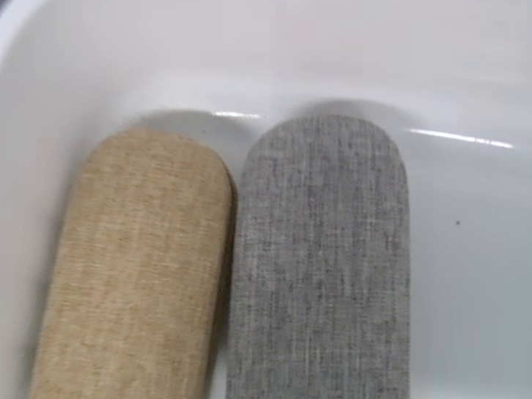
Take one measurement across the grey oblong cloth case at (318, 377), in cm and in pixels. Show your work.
True size ≈ 5.7 cm
Opposite edges: (227, 374), (408, 381)
Size in pixels = √((408 − 227)² + (381 − 374)²) = 181 px
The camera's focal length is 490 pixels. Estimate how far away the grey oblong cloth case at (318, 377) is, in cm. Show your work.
Depth = focal length × true size ÷ size in pixels = 490 × 5.7 ÷ 181 = 15.4 cm
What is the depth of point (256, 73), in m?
0.18
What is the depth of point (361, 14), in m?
0.15
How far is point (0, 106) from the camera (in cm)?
14.5
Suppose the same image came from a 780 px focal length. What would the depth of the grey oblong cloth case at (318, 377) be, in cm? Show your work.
Depth = focal length × true size ÷ size in pixels = 780 × 5.7 ÷ 181 = 24.6 cm
